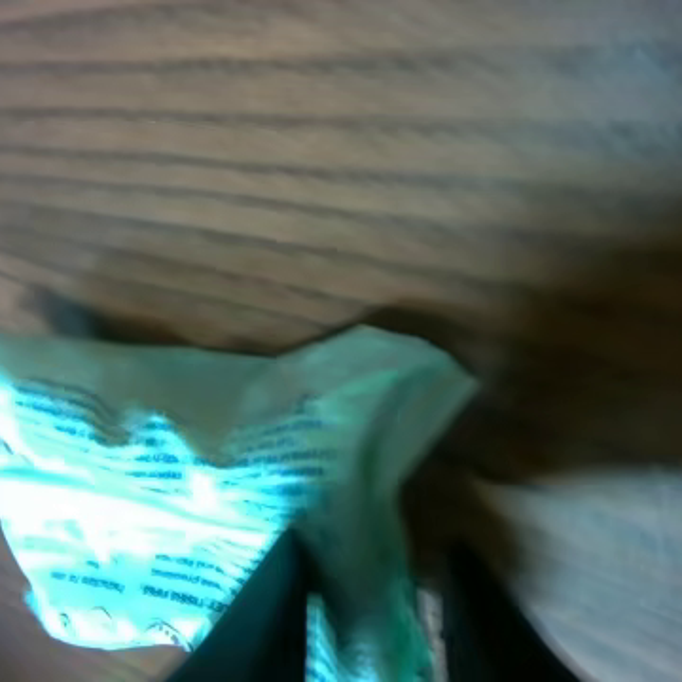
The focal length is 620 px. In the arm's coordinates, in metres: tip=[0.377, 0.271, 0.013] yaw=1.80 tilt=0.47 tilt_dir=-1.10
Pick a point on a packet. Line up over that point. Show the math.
Packet: pixel (156, 453)
Going straight down, the gripper lands at: (395, 557)
Error right in the image ≈ -0.045 m
Error up in the image ≈ 0.007 m
Image right, in the arm's axes = (cos(yaw), sin(yaw)) = (cos(1.80), sin(1.80)) = (-0.227, 0.974)
Image up, in the arm's axes = (-sin(yaw), cos(yaw)) = (-0.974, -0.227)
Move = error right * image right + error up * image up = -0.045 * (-0.227, 0.974) + 0.007 * (-0.974, -0.227) = (0.003, -0.045) m
New position = tip + move = (0.377, 0.271) + (0.003, -0.045) = (0.380, 0.226) m
Length of the move = sqrt(0.003^2 + (-0.045)^2) = 0.045 m
Lined up to begin with (within 0.02 m)? 0.045 >= 0.02, so no
